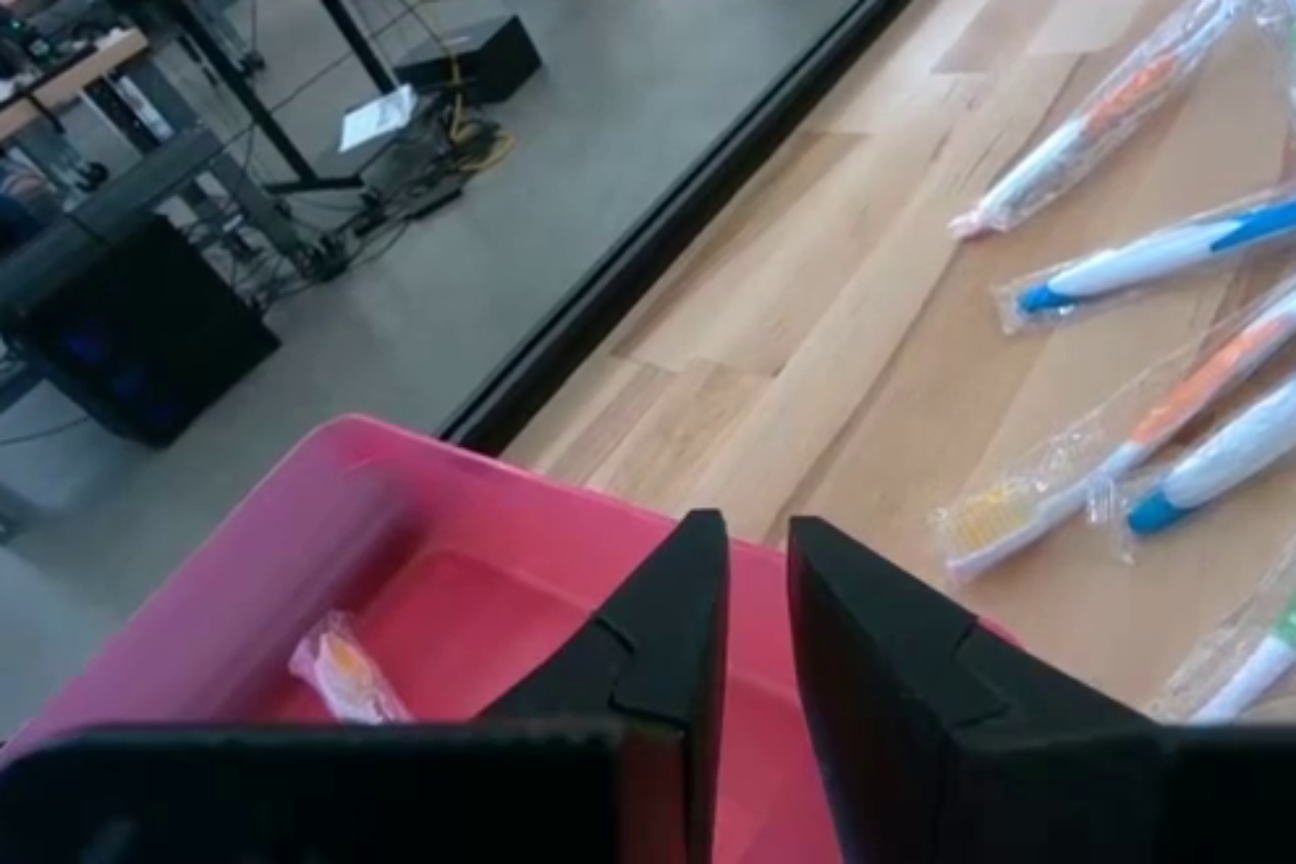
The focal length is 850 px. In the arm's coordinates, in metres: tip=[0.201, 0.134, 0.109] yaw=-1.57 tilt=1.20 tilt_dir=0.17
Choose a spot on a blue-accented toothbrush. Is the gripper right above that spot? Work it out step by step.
Blue-accented toothbrush: pixel (1284, 420)
Where the gripper would land: (932, 841)
Gap right in the image ≈ 0.102 m
Gap up in the image ≈ 0.076 m
Image right, in the arm's axes = (cos(yaw), sin(yaw)) = (cos(-1.57), sin(-1.57)) = (0.001, -1.000)
Image up, in the arm's axes = (-sin(yaw), cos(yaw)) = (1.000, 0.001)
Move = gap right × image right + gap up × image up = 0.102 × (0.001, -1.000) + 0.076 × (1.000, 0.001) = (0.076, -0.102) m
Target = tip + move = (0.201, 0.134) + (0.076, -0.102) = (0.277, 0.032) m
Length of the move = √(0.076² + (-0.102)²) = 0.127 m
Lined up (within 0.02 m)? 0.127 ≥ 0.02, so no
